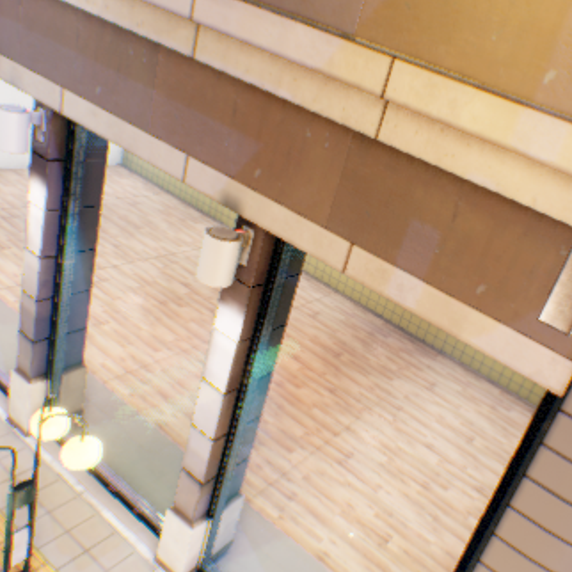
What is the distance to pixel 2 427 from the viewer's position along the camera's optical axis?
317 inches

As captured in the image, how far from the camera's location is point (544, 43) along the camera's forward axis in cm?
281

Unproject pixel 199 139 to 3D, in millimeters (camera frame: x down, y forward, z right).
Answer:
(-1219, 4892, -674)

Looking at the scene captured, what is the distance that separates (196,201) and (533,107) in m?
13.7

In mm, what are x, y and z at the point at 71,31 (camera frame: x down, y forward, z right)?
(-2358, 5635, -1913)

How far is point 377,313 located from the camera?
514 inches

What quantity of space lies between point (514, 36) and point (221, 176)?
104 inches

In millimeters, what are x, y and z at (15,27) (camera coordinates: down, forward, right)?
(-2582, 6185, -2623)

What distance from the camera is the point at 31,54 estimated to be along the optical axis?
20.1 feet

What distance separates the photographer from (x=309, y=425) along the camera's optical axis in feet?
30.3

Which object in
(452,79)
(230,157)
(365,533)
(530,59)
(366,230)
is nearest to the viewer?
(530,59)

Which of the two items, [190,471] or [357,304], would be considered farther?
[357,304]

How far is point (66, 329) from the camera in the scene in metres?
7.66

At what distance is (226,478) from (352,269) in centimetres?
309

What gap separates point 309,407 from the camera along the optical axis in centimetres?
962

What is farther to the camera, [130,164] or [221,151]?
[130,164]

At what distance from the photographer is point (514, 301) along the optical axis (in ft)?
11.2

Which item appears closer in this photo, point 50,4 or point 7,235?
point 50,4

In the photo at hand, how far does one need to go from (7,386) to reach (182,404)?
229cm

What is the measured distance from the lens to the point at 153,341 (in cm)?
1036

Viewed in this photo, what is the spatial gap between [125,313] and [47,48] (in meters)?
5.77

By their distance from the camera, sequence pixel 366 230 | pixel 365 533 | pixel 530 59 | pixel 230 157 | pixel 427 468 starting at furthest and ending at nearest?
1. pixel 427 468
2. pixel 365 533
3. pixel 230 157
4. pixel 366 230
5. pixel 530 59

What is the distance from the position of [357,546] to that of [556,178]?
19.4ft
